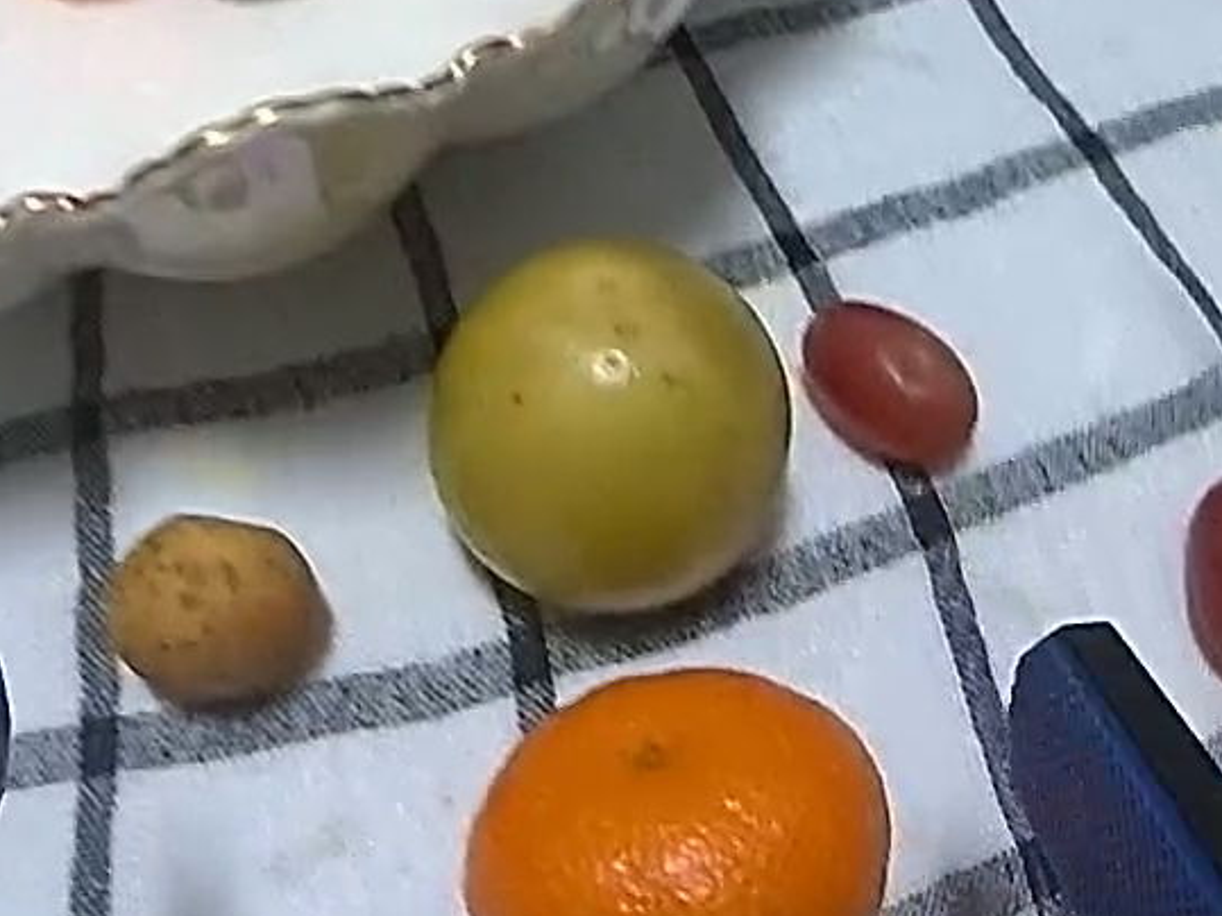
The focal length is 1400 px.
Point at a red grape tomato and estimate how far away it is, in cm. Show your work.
Position in the image: (889, 379)
Endpoints: (799, 337), (973, 435)
Size in pixels = sqrt((973 - 799)^2 + (435 - 337)^2) = 200 px
Real size ≈ 3.0 cm
Distance = focal length * real size / size in pixels = 1400 * 3.0 / 200 = 21.0 cm
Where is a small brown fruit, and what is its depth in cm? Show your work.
Position in the image: (214, 606)
Endpoints: (107, 612), (329, 612)
Size in pixels = 329 - 107 = 222 px
Real size ≈ 2.9 cm
Distance = focal length * real size / size in pixels = 1400 * 2.9 / 222 = 18.3 cm
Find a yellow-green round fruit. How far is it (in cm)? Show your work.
Position in the image: (611, 425)
Endpoints: (609, 239), (609, 615)
Size in pixels = 615 - 239 = 376 px
Real size ≈ 4.7 cm
Distance = focal length * real size / size in pixels = 1400 * 4.7 / 376 = 17.5 cm
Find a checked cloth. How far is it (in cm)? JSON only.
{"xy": [1093, 125], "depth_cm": 24.0}
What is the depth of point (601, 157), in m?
0.24
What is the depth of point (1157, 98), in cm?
24.2
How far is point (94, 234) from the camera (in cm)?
16.7
